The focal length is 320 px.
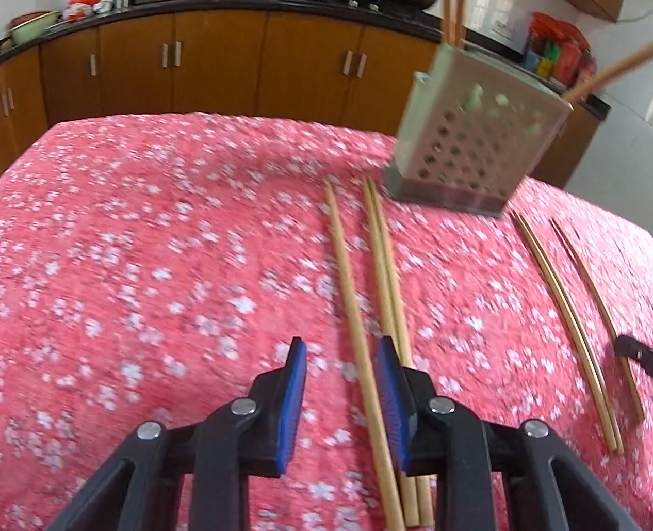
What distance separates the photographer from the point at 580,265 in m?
0.283

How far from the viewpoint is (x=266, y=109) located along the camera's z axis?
1.278 meters

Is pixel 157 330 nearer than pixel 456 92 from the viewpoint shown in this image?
Yes

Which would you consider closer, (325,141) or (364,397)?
(364,397)

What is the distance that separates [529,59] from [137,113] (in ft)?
7.430

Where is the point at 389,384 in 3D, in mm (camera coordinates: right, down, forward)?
(19, 37, 93)

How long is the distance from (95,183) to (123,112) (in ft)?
4.441

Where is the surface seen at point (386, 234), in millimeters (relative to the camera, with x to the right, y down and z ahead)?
(46, -24, 238)

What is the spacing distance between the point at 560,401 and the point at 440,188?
210 mm

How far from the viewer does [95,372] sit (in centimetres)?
12.9

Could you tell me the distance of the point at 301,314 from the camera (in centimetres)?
18.2

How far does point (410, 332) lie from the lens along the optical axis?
187mm

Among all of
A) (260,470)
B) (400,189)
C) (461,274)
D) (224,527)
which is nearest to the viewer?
(224,527)

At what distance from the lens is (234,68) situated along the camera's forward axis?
3.641ft

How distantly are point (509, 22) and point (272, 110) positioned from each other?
1688 millimetres

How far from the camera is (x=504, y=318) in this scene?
0.676 ft

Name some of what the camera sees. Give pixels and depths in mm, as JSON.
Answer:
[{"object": "cloth", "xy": [137, 268], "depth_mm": 180}]

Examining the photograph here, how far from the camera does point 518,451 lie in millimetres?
59
